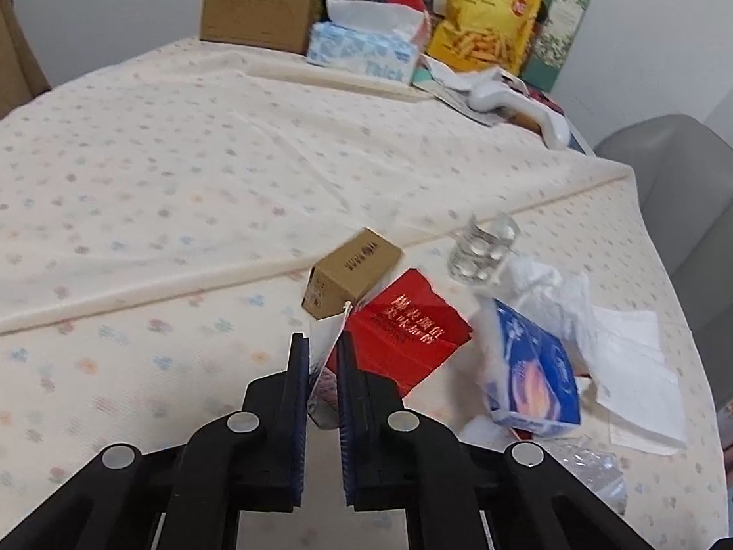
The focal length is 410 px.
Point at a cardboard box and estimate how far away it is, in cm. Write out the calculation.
Position in the image: (353, 268)
Endpoints: (308, 311), (383, 238)
Size in the image = sqrt((383 - 308)**2 + (311 - 238)**2) = 105 px
Real size ~ 5.3 cm
Distance = focal length * real size / size in the image = 410 * 5.3 / 105 = 20.7 cm
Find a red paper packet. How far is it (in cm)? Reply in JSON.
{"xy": [404, 333], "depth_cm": 16.2}
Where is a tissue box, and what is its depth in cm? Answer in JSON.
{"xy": [371, 54], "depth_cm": 47.0}
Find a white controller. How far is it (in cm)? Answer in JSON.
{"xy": [488, 96], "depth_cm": 48.9}
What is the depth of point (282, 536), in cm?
12.1
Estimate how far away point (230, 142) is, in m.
0.317
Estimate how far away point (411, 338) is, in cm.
16.1
